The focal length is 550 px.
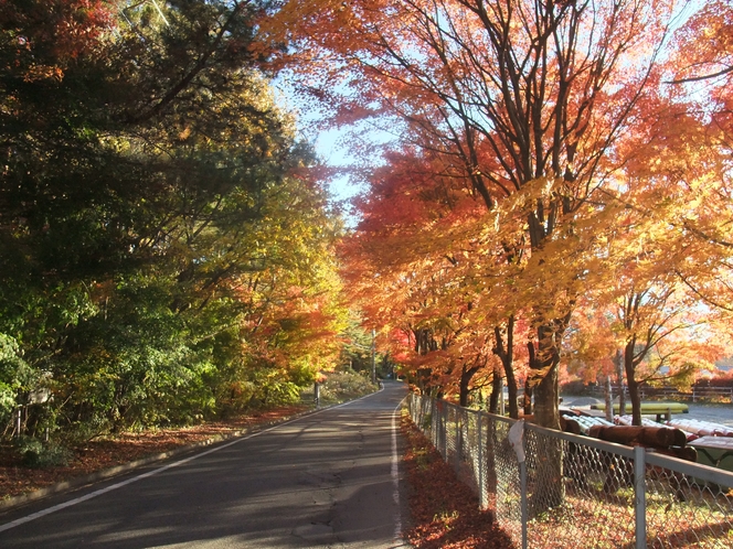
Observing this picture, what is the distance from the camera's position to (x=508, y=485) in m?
6.01

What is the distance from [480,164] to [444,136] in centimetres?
90

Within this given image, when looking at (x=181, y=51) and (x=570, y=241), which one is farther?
(x=181, y=51)

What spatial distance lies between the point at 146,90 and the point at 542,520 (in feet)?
31.4

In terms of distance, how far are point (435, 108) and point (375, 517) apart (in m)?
6.78

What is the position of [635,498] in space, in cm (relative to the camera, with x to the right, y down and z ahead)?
(131, 110, 268)

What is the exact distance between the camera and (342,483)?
9.75 m

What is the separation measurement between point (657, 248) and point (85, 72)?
8.56 meters

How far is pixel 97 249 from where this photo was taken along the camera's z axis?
921 centimetres

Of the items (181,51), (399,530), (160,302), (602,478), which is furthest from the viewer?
(160,302)

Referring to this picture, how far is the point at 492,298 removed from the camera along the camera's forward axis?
658cm

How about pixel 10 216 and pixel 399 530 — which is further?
pixel 10 216

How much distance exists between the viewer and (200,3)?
10.2m

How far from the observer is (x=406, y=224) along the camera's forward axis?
40.2 feet

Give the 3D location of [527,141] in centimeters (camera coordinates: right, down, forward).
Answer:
(228, -189, 778)

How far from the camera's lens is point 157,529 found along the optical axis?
645cm

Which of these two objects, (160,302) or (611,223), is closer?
(611,223)

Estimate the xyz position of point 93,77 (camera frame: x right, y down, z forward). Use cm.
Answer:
(-434, -313, 872)

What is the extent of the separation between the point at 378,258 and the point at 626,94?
17.4 feet

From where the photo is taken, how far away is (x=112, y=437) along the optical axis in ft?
48.4

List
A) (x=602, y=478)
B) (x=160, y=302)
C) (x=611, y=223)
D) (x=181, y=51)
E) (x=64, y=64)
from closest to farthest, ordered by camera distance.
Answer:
(x=602, y=478)
(x=611, y=223)
(x=64, y=64)
(x=181, y=51)
(x=160, y=302)

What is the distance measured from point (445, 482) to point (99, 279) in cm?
692

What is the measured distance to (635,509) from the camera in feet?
8.75
